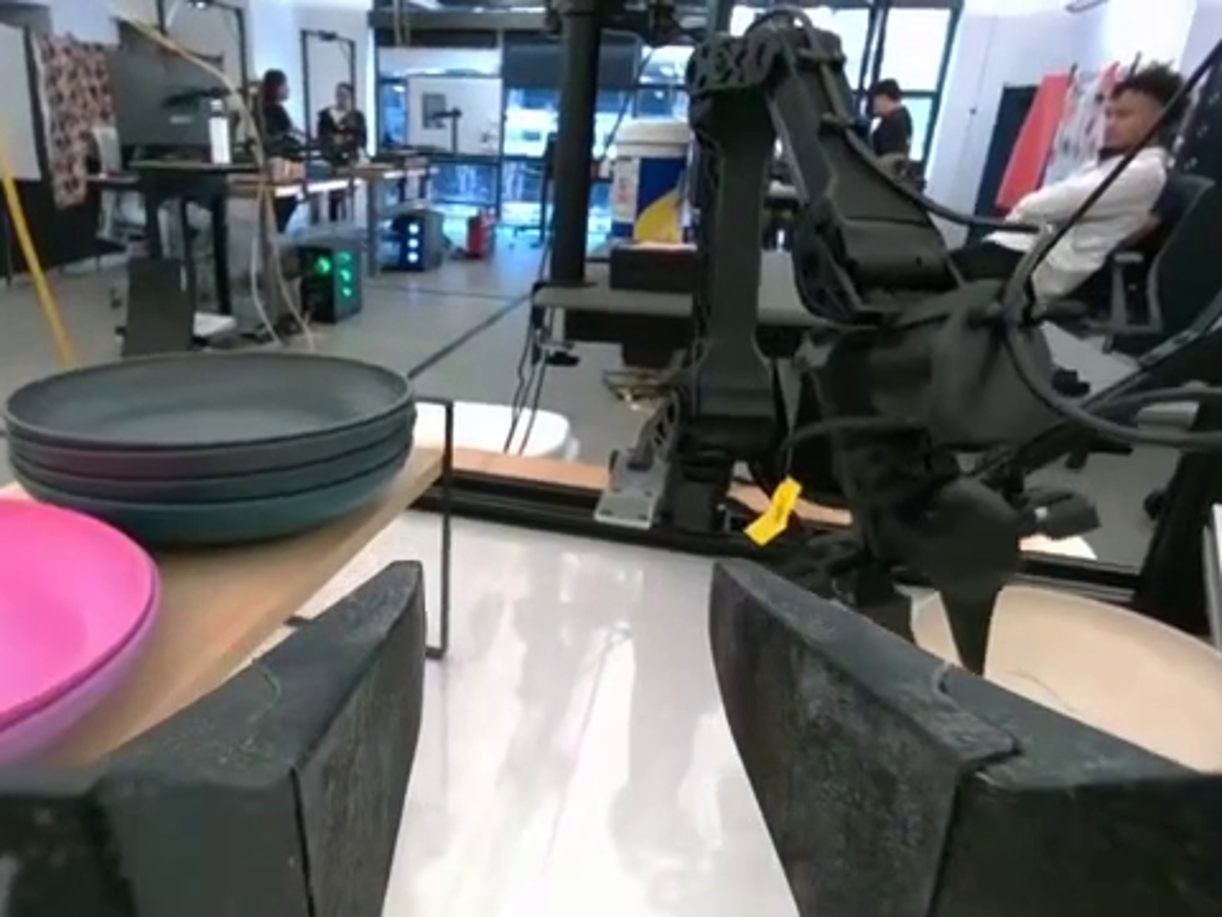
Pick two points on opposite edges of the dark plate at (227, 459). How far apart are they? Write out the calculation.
True size ≈ 15.6 cm
Edges: (22, 460), (391, 436)
Size in pixels = sqrt((391 - 22)^2 + (460 - 436)^2) = 370 px
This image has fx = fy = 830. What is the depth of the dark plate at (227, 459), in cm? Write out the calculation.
Depth = focal length * true size / size in pixels = 830 * 15.6 / 370 = 35.0 cm
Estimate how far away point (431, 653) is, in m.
0.564
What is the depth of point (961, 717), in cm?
6.3
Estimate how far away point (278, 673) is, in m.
0.074
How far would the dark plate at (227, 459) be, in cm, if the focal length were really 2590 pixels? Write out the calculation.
Depth = focal length * true size / size in pixels = 2590 * 15.6 / 370 = 109.2 cm
